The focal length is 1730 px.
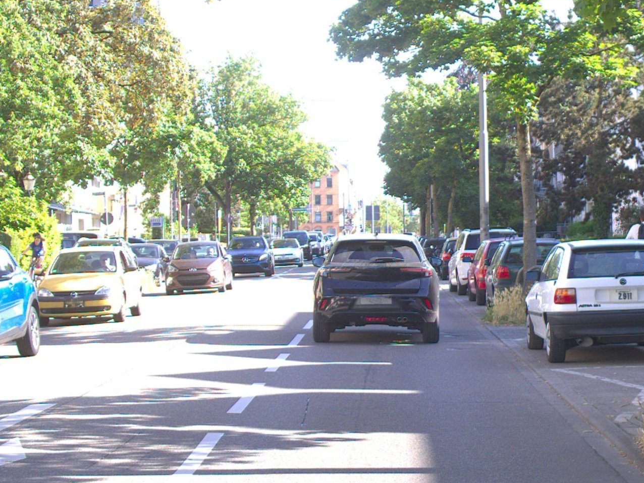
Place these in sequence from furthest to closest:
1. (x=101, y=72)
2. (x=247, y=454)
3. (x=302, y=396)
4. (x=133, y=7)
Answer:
(x=133, y=7) → (x=101, y=72) → (x=302, y=396) → (x=247, y=454)

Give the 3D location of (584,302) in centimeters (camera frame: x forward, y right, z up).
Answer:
(1939, 296, -68)

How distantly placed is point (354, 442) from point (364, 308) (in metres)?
10.6

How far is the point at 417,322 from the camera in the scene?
23389 millimetres

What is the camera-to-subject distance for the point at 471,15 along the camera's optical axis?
3162cm

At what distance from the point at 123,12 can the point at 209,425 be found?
32.9 meters

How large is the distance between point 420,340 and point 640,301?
5758mm

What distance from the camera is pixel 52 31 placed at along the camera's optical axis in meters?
34.8

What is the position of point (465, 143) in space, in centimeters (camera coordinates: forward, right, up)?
(6528, 543, 367)

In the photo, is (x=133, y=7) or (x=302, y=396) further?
(x=133, y=7)

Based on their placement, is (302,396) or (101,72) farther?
(101,72)

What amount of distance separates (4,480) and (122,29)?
1413 inches

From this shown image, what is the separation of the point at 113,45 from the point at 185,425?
30.5 metres

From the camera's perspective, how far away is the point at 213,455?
11.8 metres

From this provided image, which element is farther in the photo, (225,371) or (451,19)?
(451,19)

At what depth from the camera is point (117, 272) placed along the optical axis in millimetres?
32391

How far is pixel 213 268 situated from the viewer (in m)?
48.6

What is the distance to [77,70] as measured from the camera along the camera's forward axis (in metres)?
35.3

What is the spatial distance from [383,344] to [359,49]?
406 inches

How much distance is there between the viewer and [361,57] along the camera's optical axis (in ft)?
102

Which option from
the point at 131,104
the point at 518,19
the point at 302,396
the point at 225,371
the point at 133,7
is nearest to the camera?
the point at 302,396

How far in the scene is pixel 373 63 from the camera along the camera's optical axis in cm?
3102

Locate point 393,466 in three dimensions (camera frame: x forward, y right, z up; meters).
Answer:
(11.22, 0.47, -1.45)
